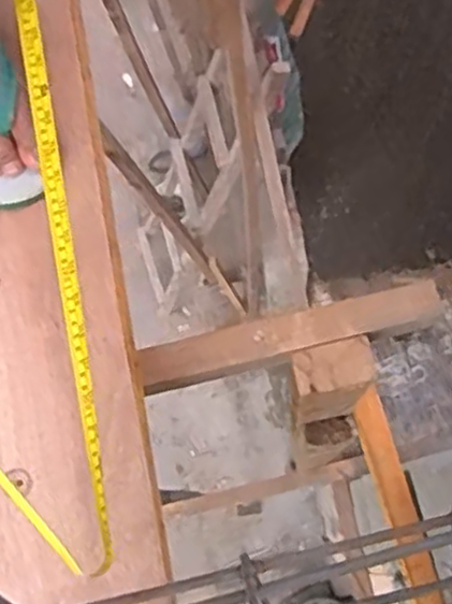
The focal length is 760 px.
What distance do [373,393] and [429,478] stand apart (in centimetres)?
15.1

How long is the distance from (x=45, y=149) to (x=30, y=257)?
10.3 centimetres

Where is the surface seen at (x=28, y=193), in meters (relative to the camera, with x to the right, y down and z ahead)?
(-0.170, -0.093, 0.678)

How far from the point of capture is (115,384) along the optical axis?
646mm

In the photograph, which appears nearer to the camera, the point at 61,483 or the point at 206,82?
the point at 61,483

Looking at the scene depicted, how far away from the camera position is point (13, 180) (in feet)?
2.215

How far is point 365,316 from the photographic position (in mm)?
714

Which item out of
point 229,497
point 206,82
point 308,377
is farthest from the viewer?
point 206,82

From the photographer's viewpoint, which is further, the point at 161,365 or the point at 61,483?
the point at 161,365

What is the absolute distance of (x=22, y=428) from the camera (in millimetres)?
641

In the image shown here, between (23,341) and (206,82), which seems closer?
(23,341)

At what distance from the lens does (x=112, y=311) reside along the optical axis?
657 mm

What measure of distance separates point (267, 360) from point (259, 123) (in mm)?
1457

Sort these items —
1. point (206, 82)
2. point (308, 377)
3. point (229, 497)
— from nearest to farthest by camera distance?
1. point (308, 377)
2. point (229, 497)
3. point (206, 82)

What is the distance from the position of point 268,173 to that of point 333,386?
4.805 feet

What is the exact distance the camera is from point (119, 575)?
2.007 feet

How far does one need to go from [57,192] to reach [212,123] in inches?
93.22

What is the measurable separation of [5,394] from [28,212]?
15.8 centimetres

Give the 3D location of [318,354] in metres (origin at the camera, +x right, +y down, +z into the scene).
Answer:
(0.087, 0.049, 0.704)

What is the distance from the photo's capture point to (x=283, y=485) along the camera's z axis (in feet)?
5.839

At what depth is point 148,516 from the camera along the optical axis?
62.5 centimetres

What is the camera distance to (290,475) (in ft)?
5.882

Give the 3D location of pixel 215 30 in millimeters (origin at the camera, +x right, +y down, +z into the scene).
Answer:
(-22, -604, 1730)
